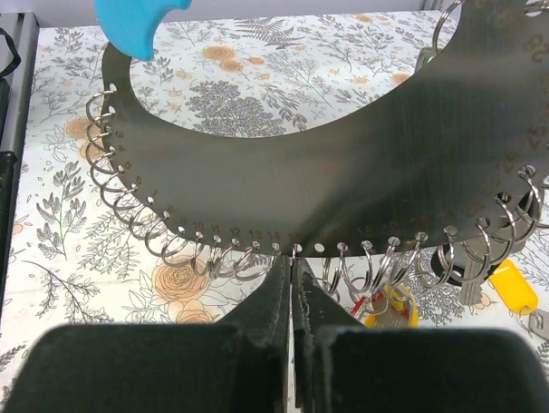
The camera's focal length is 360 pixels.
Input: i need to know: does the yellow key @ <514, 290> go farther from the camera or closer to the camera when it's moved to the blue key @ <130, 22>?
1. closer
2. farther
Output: 1
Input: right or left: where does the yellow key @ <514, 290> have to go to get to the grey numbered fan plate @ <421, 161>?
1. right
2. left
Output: 2
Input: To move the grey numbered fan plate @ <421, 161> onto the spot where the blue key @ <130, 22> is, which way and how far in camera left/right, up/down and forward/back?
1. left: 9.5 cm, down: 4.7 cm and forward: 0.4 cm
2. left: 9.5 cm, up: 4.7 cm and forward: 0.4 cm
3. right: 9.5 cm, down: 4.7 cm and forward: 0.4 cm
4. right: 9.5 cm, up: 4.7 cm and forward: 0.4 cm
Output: 2
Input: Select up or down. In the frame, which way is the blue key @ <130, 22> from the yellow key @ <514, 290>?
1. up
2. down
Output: 1
